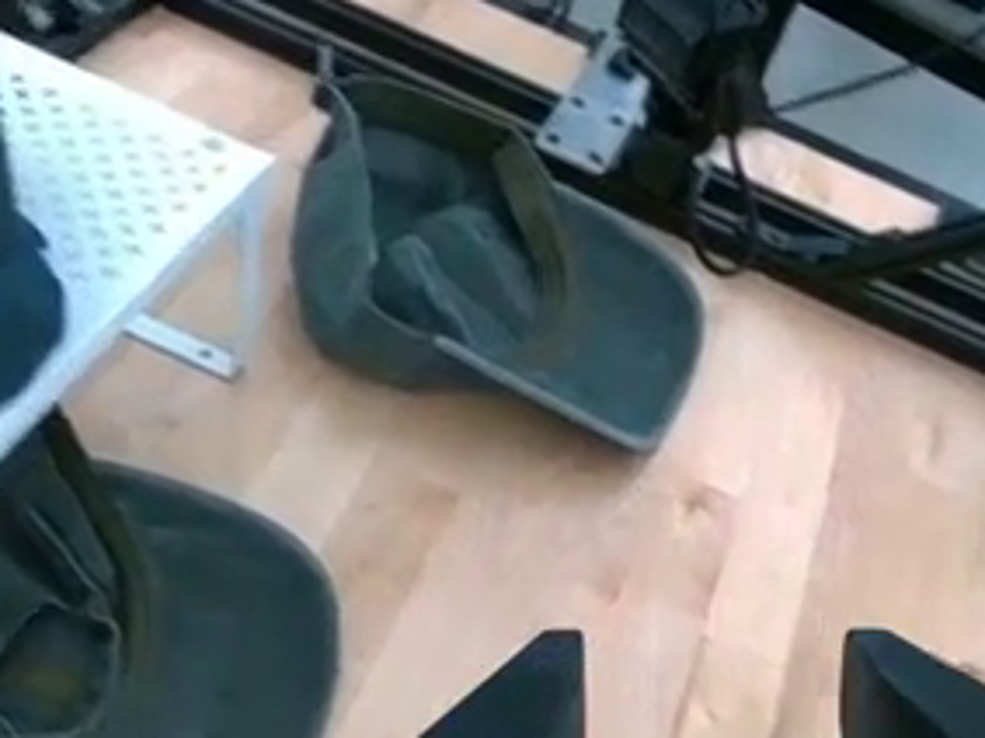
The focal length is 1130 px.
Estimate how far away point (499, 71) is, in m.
0.809
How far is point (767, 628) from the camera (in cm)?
58.8
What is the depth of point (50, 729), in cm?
43.7
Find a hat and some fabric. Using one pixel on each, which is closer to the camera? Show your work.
Hat: at (475, 283), depth ≈ 66.0 cm
Fabric: at (5, 708), depth ≈ 44.0 cm
Comparison: 44.0 < 66.0
Answer: fabric
